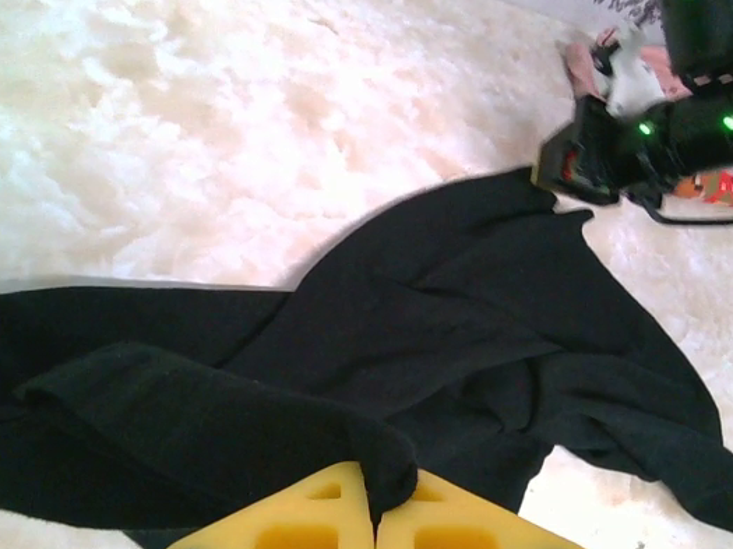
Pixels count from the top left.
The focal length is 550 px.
What depth does the camera see the spot at column 430, row 140 at in cm? Leave out the unit.

49.0

Need depth of the black t-shirt at column 355, row 376 from the camera. Report lengths in cm. Leave out the unit.

33.4

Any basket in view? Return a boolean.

False

